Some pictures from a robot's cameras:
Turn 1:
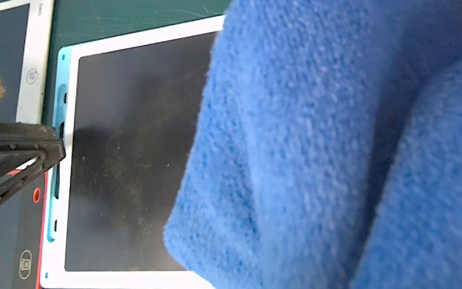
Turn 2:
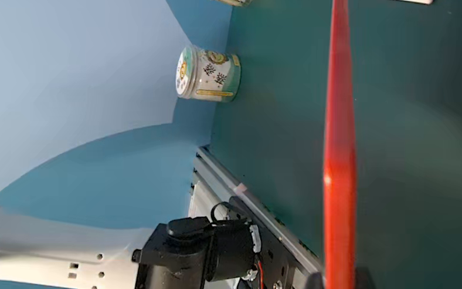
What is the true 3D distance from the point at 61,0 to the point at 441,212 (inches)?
about 26.1 inches
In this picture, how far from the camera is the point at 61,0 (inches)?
about 28.0 inches
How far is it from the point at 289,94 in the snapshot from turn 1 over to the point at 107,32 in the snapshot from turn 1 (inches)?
about 14.1 inches
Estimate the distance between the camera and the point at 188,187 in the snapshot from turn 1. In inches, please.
about 3.6 inches
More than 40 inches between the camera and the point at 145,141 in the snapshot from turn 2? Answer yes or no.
no
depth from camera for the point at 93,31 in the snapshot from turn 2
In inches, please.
about 29.0 inches
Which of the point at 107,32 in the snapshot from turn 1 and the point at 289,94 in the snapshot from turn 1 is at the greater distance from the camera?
the point at 107,32 in the snapshot from turn 1
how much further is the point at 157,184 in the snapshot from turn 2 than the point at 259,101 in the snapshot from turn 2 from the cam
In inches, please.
about 9.1 inches
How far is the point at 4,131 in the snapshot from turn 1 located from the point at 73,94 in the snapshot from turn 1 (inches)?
about 3.1 inches
